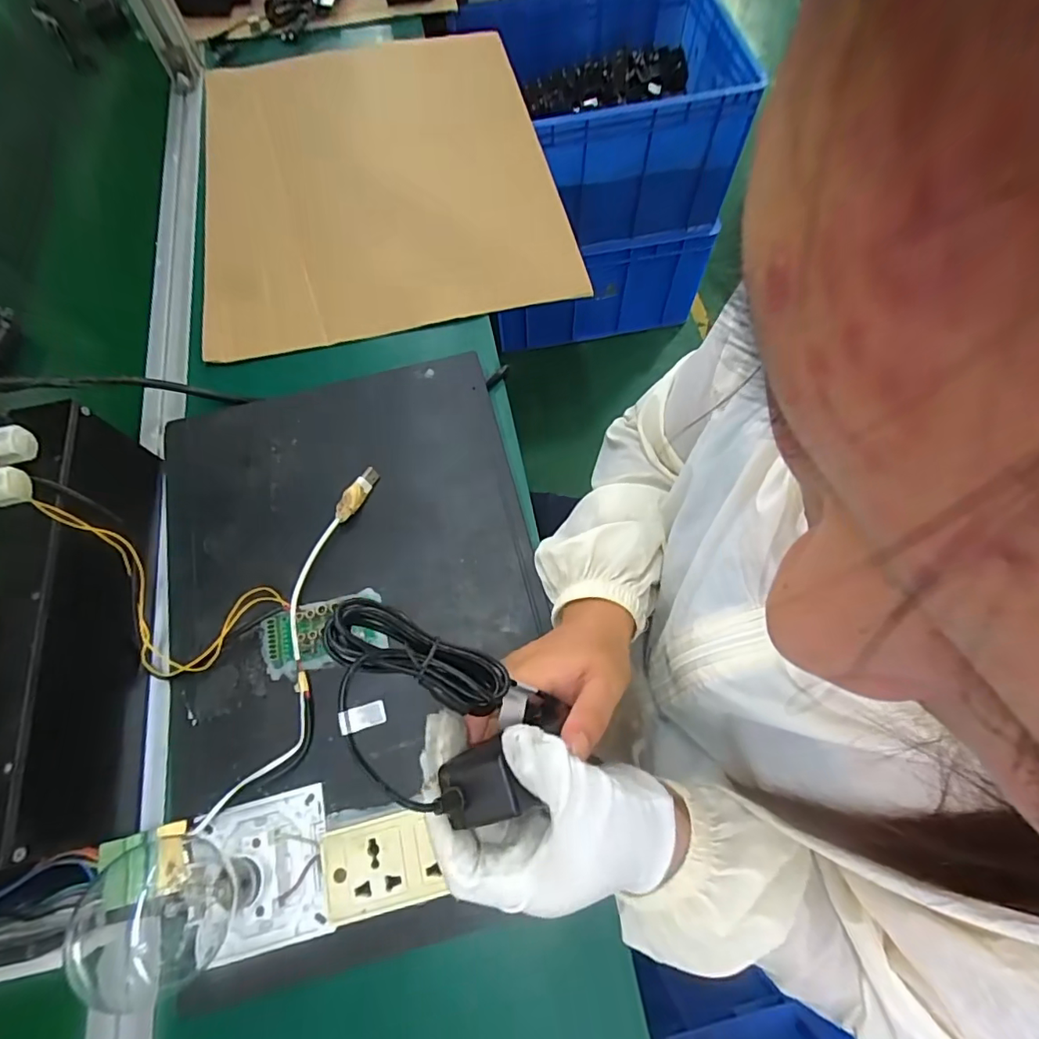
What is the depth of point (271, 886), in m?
0.326
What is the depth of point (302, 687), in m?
0.394
